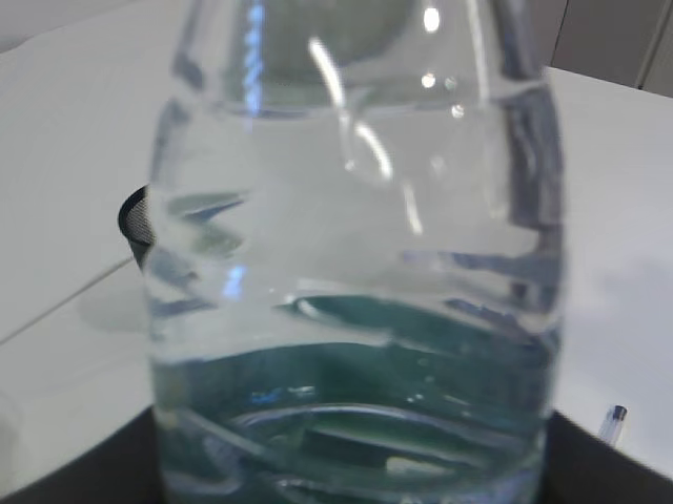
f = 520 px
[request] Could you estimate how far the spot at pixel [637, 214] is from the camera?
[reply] 507 millimeters
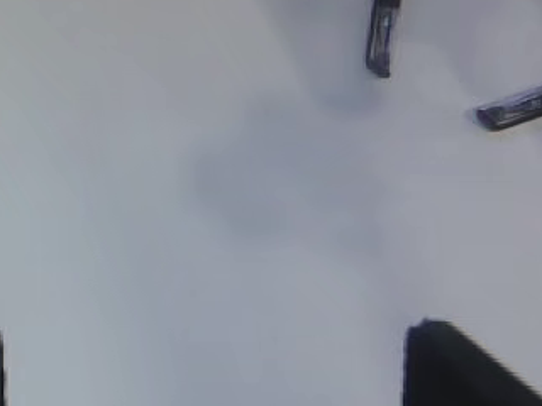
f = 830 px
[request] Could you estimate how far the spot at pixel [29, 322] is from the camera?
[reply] 351 millimeters
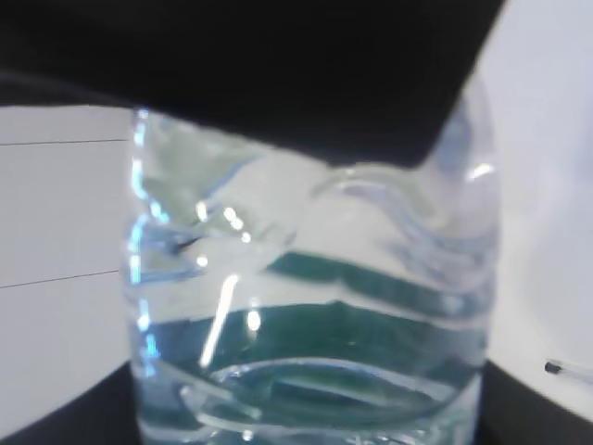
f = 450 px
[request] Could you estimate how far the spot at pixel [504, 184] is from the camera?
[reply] 352 millimeters
